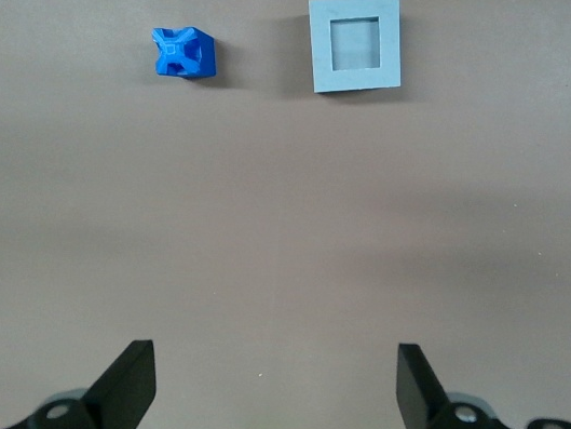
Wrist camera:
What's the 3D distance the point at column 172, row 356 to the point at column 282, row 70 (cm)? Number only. 42.9
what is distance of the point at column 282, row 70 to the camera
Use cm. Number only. 50.0
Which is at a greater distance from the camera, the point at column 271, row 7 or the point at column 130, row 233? point at column 130, row 233
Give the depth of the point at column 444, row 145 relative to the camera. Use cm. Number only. 51.3
